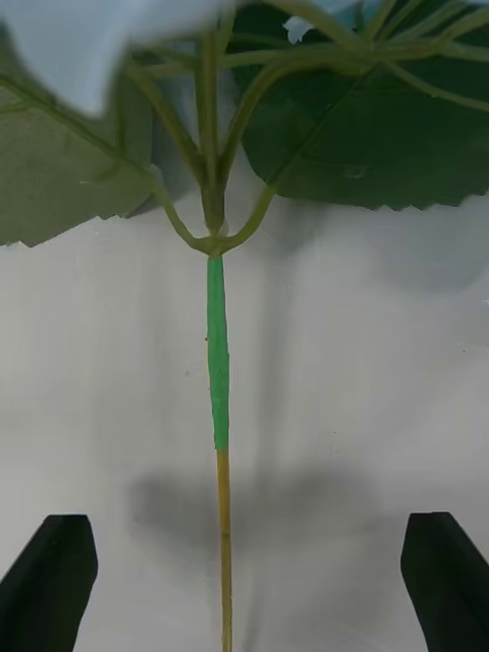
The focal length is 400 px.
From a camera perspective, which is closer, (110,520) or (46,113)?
(46,113)

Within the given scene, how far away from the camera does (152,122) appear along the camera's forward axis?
96mm

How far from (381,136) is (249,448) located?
0.088m

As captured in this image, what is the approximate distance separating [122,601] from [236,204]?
5.15 inches

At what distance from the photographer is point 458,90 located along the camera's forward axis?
0.291 feet

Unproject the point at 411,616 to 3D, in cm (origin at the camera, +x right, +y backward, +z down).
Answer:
(5.3, -12.1, 8.9)

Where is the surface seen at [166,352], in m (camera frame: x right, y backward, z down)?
(-0.020, -0.111, 0.007)

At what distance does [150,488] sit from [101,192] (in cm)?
8.6

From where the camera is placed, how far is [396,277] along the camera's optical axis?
10.1 centimetres

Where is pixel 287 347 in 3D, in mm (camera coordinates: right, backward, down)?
(13, -107, 5)

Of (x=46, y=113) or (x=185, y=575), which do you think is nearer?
(x=46, y=113)

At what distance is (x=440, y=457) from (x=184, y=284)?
0.085 metres

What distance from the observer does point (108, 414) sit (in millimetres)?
117

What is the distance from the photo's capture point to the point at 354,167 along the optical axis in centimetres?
9.5

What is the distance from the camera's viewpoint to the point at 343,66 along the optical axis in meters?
0.088

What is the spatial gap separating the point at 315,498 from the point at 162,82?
117 mm

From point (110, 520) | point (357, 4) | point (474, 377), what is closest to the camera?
point (357, 4)

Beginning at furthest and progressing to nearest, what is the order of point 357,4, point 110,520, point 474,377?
point 110,520
point 474,377
point 357,4

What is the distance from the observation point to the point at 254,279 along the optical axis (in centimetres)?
10.4

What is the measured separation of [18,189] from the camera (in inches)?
4.03

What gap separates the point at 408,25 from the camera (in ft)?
0.281

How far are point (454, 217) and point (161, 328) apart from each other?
8.0 centimetres

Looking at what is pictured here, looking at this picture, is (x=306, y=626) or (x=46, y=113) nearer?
(x=46, y=113)
